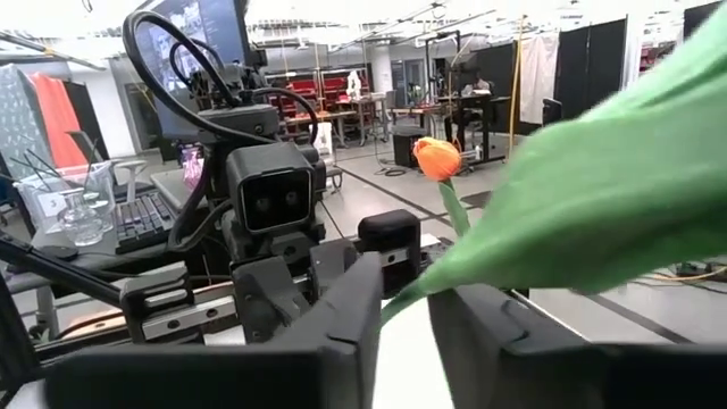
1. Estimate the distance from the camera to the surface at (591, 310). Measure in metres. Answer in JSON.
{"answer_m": 2.01}
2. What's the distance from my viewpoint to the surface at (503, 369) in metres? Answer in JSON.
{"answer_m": 0.06}
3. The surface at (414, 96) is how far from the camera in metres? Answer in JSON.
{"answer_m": 5.28}
